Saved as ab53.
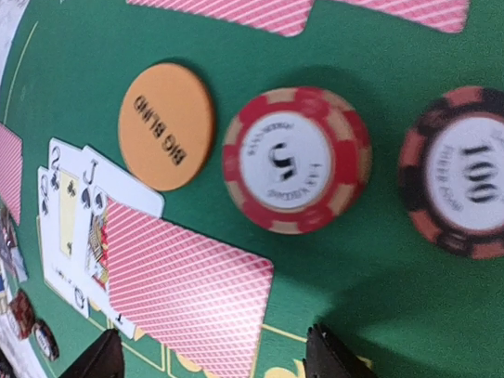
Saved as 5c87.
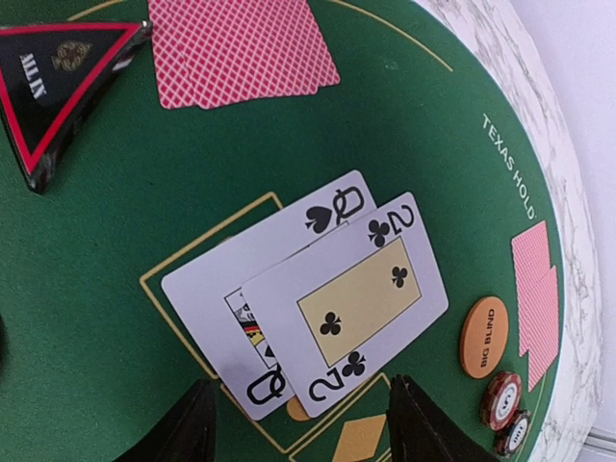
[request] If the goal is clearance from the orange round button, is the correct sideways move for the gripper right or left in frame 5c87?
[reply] Left
